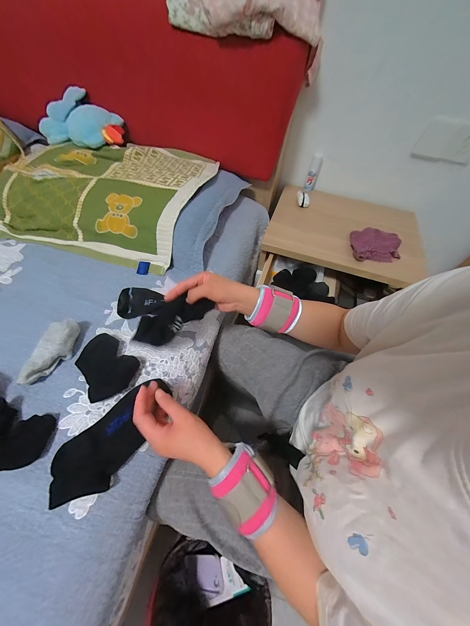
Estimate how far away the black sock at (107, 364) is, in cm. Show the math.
Endpoints: (135, 357), (91, 403)
Real size ≈ 11.9 cm
Size in the image = √((135 − 91)² + (403 − 357)²) = 64 px
Focal length ≈ 220 px
Distance from the camera = focal length × real size / size in the image = 220 × 11.9 / 64 = 40.9 cm
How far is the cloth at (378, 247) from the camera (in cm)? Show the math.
Endpoints: (349, 241), (401, 244)
Real size ≈ 16.2 cm
Size in the image = √((401 − 349)² + (244 − 241)²) = 52 px
Distance from the camera = focal length × real size / size in the image = 220 × 16.2 / 52 = 68.5 cm
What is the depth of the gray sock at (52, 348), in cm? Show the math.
Endpoints: (72, 319), (30, 385)
Real size ≈ 14.5 cm
Size in the image = √((72 − 30)² + (385 − 319)²) = 78 px
Distance from the camera = focal length × real size / size in the image = 220 × 14.5 / 78 = 40.9 cm
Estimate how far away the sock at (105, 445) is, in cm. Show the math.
Endpoints: (149, 381), (50, 509)
Real size ≈ 25.7 cm
Size in the image = √((149 − 50)² + (509 − 381)²) = 162 px
Distance from the camera = focal length × real size / size in the image = 220 × 25.7 / 162 = 34.9 cm
